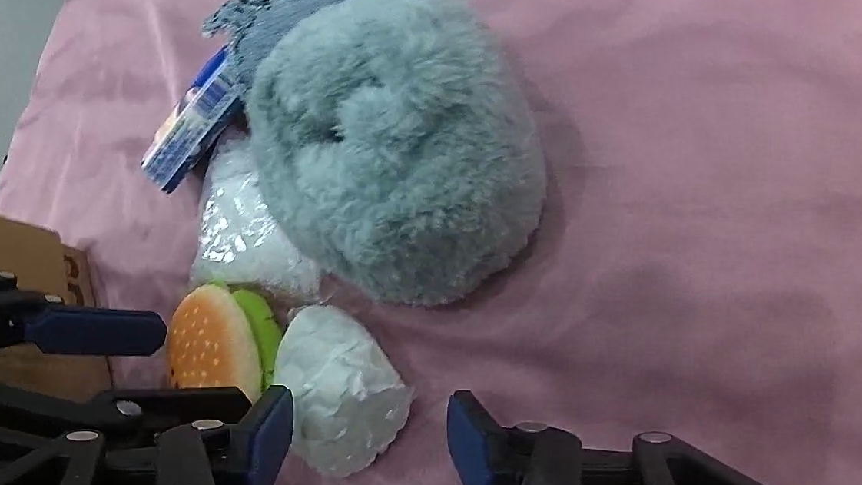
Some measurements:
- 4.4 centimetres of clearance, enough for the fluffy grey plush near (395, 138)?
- Nope
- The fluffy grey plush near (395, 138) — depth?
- I'd estimate 5.2 inches.
